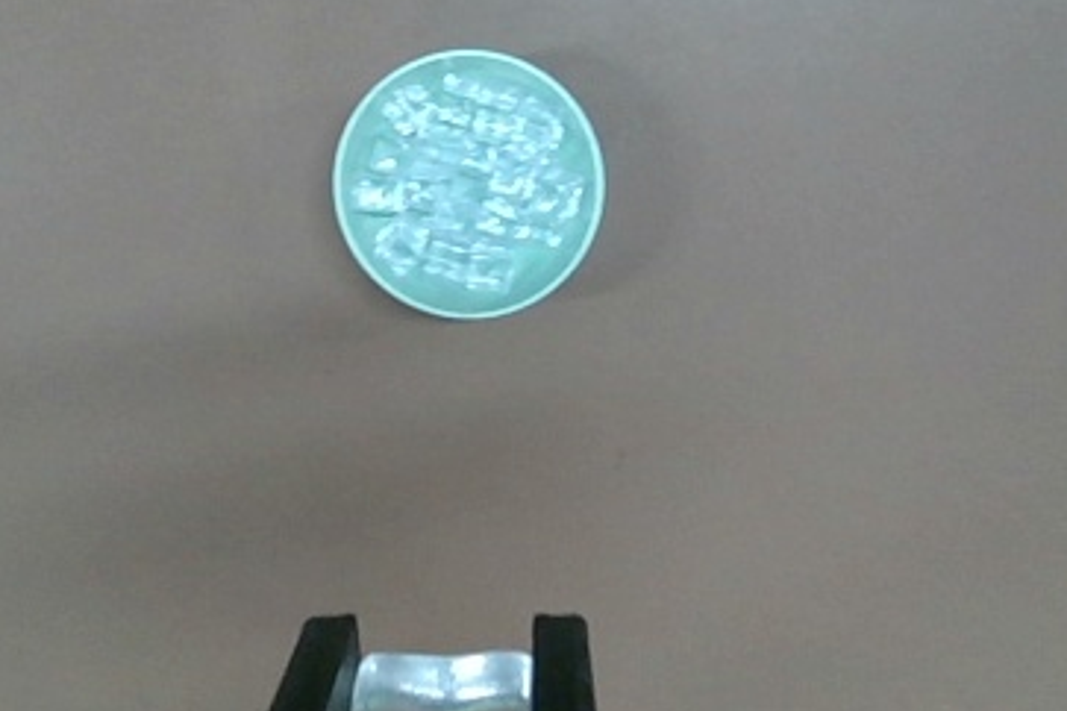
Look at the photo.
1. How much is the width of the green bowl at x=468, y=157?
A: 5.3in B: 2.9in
A: 5.3in
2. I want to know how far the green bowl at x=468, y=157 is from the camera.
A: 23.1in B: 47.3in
A: 23.1in
